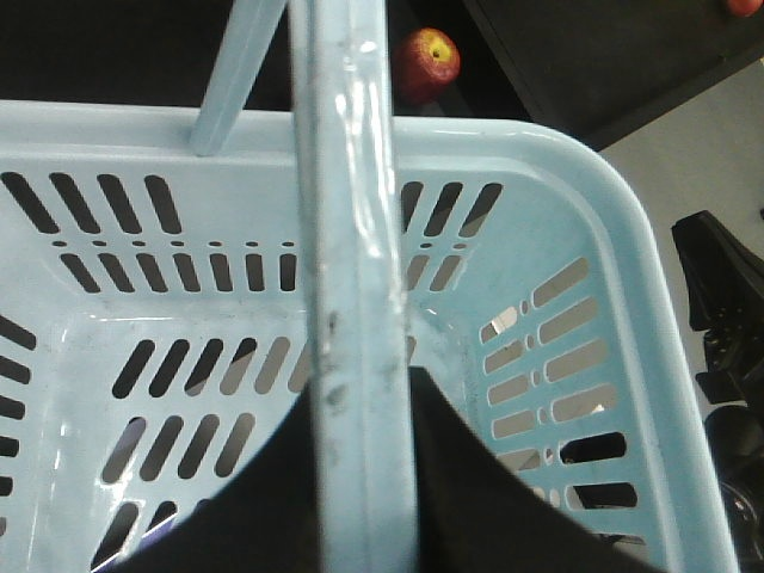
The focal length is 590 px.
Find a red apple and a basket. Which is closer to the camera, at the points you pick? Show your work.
Red apple: at (425, 60), depth ≈ 65.6 cm
Basket: at (155, 352), depth ≈ 31.0 cm
Compare the depths: 31.0 < 65.6
Closer: basket
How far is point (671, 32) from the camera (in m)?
1.099
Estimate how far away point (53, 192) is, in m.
0.223
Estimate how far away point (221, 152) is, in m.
0.207
